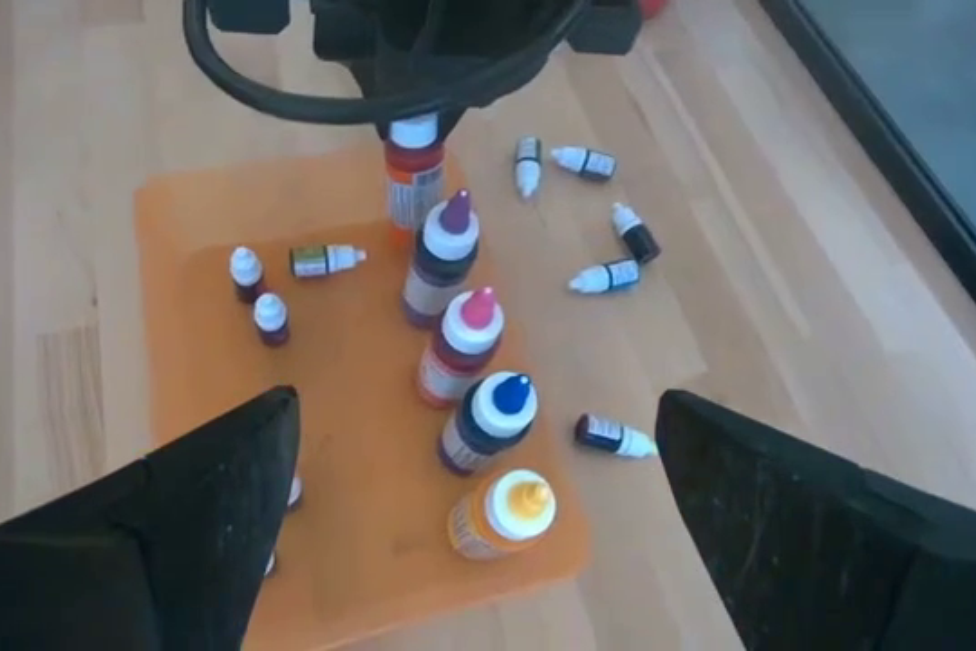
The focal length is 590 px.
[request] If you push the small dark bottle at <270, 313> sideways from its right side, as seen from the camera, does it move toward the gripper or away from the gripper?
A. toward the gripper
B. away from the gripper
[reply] B
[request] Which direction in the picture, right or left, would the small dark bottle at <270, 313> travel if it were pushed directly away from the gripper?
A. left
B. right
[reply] A
